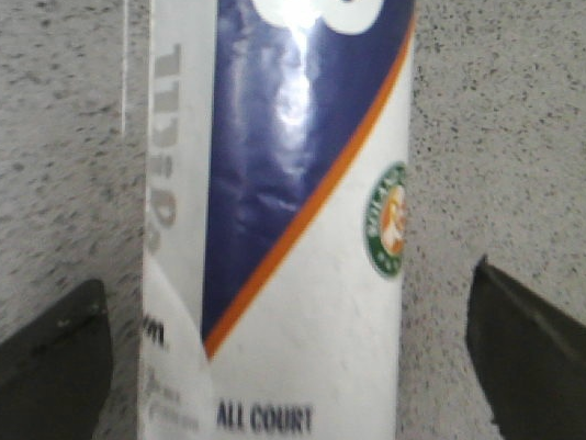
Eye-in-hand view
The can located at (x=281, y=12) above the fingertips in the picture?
Yes.
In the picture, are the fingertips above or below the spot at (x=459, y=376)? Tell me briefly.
In the picture, the fingertips are above the spot at (x=459, y=376).
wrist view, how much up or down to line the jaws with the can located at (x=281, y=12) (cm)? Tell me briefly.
6.4 cm up.
